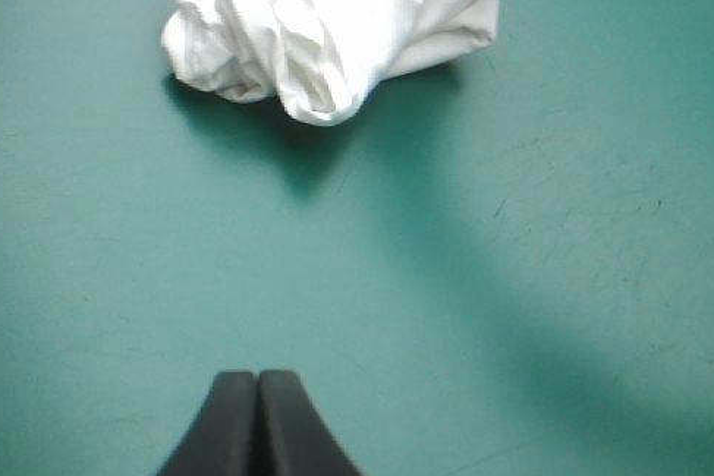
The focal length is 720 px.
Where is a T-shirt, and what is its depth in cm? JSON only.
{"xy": [329, 19], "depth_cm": 44.0}
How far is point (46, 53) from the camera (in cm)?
53.2
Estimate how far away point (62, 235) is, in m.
0.46
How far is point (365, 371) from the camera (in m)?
0.44
